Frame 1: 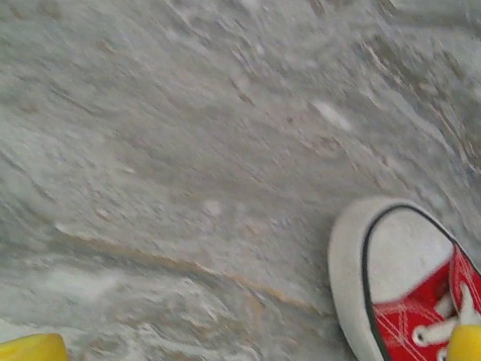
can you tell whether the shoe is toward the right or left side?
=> right
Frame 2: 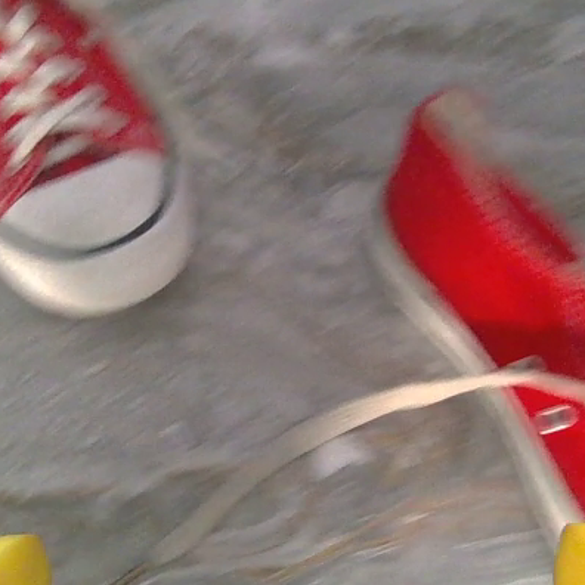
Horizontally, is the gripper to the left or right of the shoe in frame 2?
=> right
